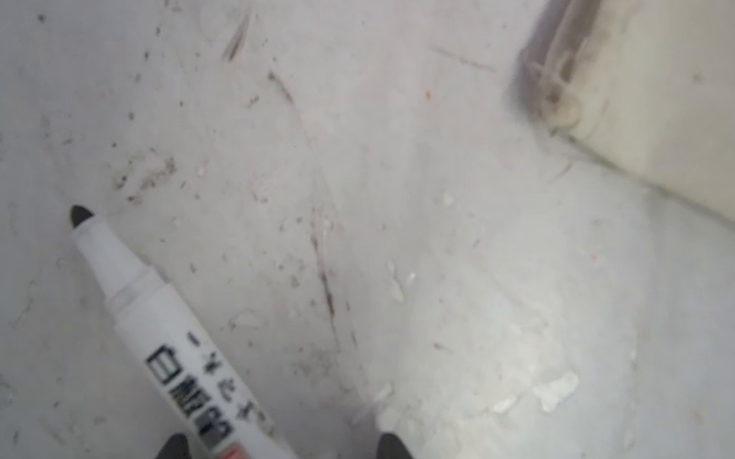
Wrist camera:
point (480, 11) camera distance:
0.100 m
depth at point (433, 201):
0.101 m
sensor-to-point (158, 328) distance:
0.091 m
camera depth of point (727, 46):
0.101 m
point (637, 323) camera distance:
0.107 m
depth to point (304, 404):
0.099 m
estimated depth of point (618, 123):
0.099 m
